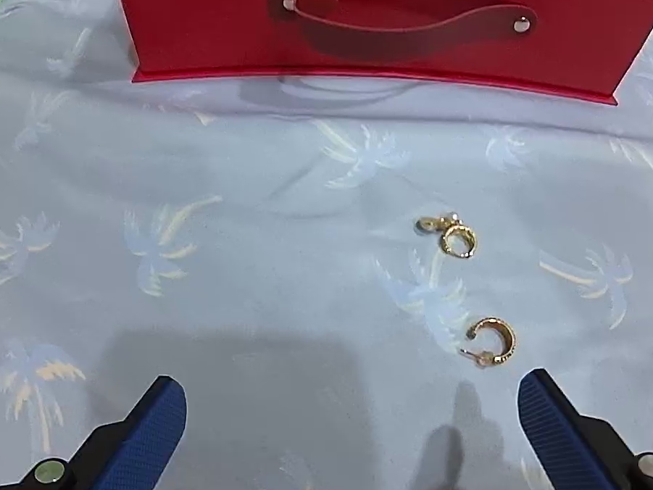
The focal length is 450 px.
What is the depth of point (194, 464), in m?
0.123
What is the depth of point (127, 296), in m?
0.154
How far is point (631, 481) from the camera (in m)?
0.064
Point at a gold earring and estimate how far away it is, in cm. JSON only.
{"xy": [451, 228], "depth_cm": 18.2}
